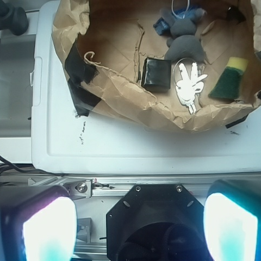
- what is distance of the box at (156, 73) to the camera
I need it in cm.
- It's 26.8 centimeters away.
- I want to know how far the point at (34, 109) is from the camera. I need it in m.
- 0.296 meters from the camera.
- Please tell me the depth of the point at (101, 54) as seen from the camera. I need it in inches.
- Maybe 11.7 inches.
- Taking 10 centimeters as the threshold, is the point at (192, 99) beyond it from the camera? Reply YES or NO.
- YES
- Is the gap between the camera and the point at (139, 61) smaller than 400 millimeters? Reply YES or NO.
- YES
